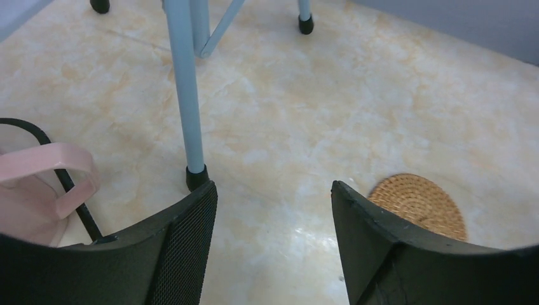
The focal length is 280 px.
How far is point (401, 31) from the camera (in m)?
0.39
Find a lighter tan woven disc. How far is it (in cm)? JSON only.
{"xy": [420, 203], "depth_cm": 26.5}
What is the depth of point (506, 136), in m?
0.33
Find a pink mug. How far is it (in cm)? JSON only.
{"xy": [32, 191], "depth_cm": 16.9}
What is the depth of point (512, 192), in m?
0.29
